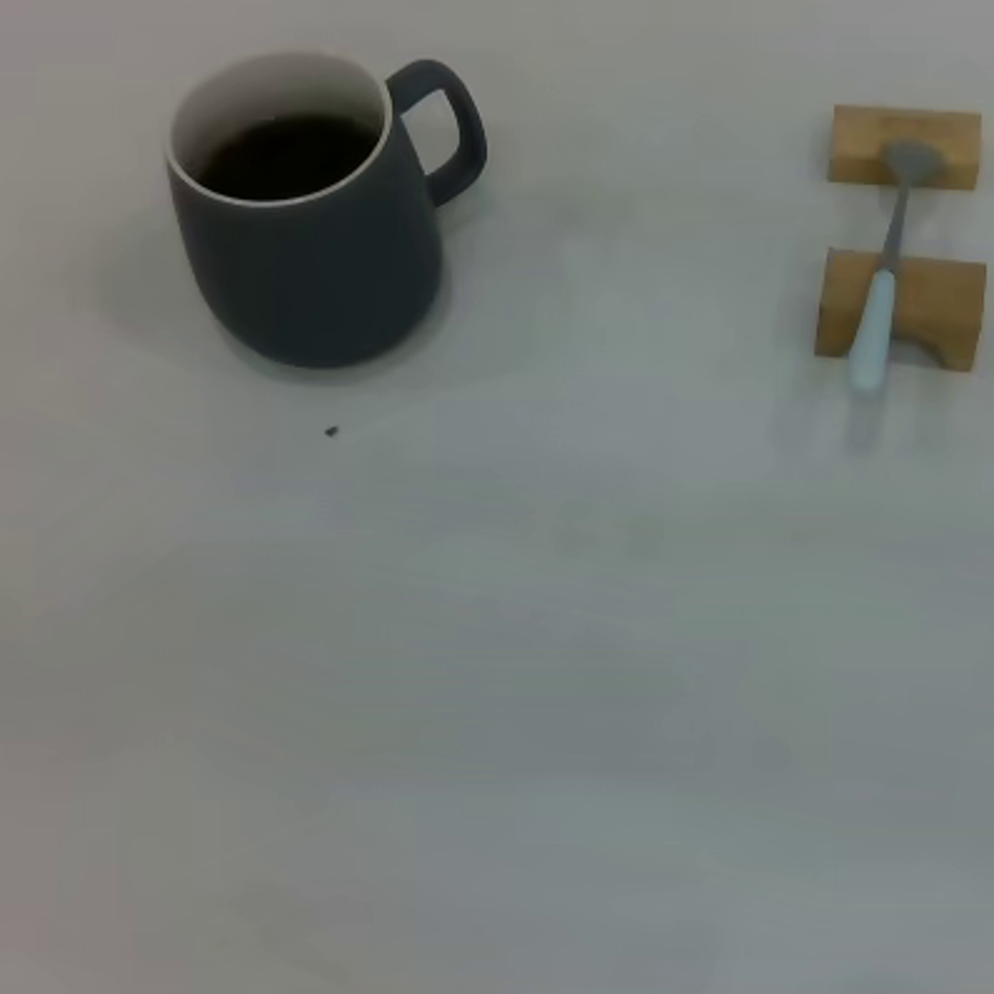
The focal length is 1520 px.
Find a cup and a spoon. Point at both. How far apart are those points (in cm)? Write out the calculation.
Cup: pixel (313, 250), depth ≈ 53.6 cm
Spoon: pixel (880, 300), depth ≈ 55.6 cm
Gap in the image plane ≈ 20.3 cm
Depth gap = 55.6 - 53.6 = 2.0 cm
Total distance = sqrt(gap in the image plane^2 + depth gap^2) = sqrt(20.3^2 + 2.0^2) = 20.4 cm
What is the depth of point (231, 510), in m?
0.562
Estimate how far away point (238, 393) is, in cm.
58.9
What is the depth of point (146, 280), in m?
0.617
